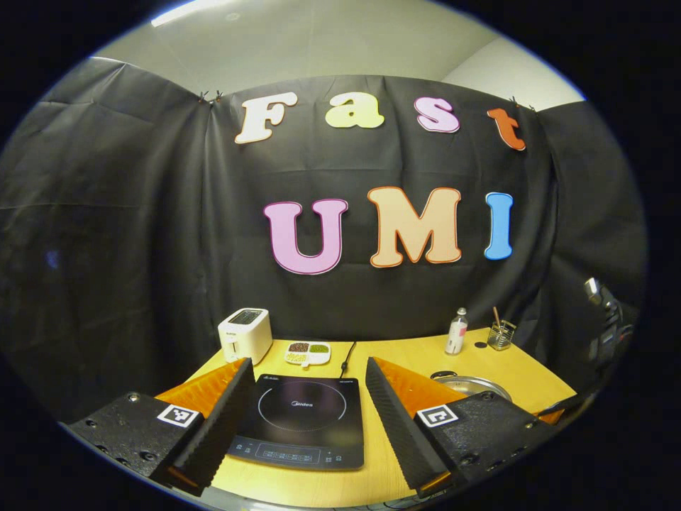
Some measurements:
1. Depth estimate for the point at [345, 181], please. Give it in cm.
75.7 centimetres.
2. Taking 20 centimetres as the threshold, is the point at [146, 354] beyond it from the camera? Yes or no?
Yes.
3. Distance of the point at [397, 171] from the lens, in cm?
74.1 centimetres.
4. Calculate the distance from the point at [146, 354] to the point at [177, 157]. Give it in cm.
86.5 centimetres.
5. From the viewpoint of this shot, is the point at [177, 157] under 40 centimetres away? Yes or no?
No.
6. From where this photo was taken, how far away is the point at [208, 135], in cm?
77.9 centimetres.
